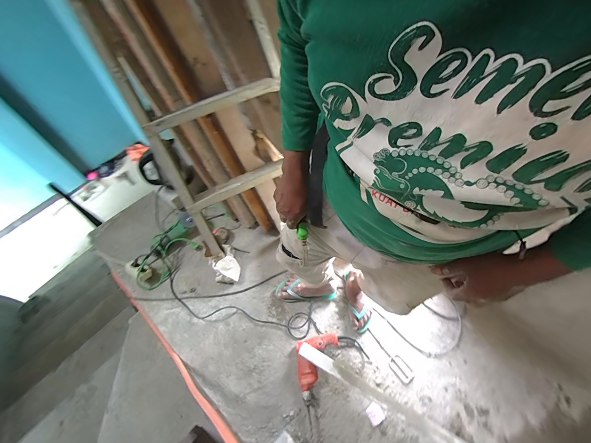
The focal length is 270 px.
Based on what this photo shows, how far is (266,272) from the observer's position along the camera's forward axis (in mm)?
1240

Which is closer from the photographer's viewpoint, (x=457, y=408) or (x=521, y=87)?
(x=521, y=87)

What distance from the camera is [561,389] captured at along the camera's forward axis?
3.460ft

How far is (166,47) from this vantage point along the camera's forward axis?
877mm

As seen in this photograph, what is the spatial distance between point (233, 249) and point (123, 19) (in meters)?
0.903

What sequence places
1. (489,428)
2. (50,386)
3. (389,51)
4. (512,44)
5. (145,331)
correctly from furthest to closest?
1. (50,386)
2. (145,331)
3. (489,428)
4. (389,51)
5. (512,44)

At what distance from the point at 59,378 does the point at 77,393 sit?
26.0cm

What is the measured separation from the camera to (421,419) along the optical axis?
3.228ft

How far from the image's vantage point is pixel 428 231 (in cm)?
28.4

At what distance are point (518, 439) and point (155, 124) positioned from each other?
1.695 meters

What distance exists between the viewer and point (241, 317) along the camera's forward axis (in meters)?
1.149

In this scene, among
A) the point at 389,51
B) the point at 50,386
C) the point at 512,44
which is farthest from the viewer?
the point at 50,386

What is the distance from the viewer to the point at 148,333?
1.265 meters

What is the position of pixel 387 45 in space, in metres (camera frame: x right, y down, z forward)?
(0.060, -0.114, 0.173)

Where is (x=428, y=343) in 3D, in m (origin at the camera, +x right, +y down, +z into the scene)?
(0.555, 0.506, 1.113)

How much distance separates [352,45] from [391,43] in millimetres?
32

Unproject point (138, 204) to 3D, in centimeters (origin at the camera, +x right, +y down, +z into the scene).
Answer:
(-80.7, -8.6, 137.1)

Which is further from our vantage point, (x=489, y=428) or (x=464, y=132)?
(x=489, y=428)

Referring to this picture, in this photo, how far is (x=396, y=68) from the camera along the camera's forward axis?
0.593ft

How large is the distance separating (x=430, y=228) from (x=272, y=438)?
1052mm

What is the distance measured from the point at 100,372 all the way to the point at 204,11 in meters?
1.691

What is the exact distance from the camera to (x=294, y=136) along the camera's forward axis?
46.9 cm

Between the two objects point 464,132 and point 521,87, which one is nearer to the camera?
point 521,87
